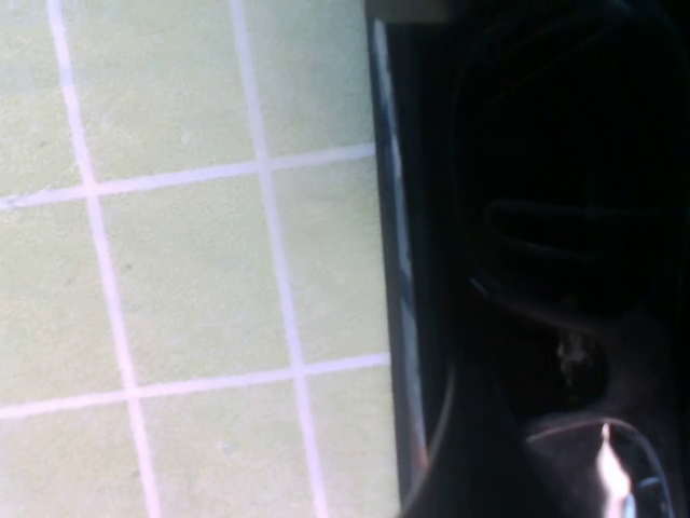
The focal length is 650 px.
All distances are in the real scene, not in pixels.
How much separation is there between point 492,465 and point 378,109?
8.8cm

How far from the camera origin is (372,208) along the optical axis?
149 millimetres

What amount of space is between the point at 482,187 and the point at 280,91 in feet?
0.162

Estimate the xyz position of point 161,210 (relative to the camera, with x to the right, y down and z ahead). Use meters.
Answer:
(-0.042, -0.014, 0.150)

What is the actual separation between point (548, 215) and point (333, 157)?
4.8cm

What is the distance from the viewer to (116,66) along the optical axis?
14.6 centimetres

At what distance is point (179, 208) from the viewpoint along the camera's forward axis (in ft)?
0.491

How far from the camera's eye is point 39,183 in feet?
0.492

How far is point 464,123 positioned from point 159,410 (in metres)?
0.096

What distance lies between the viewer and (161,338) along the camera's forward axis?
154mm

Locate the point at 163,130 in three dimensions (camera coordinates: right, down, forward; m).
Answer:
(-0.040, -0.032, 0.148)

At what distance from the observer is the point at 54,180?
0.150 m

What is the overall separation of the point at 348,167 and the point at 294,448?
0.221 ft

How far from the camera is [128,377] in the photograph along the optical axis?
15.5cm

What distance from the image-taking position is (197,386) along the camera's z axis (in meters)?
0.155

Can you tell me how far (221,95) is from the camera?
146 mm

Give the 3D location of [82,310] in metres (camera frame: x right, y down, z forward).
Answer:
(-0.061, 0.009, 0.153)

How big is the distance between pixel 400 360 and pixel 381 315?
0.038 feet
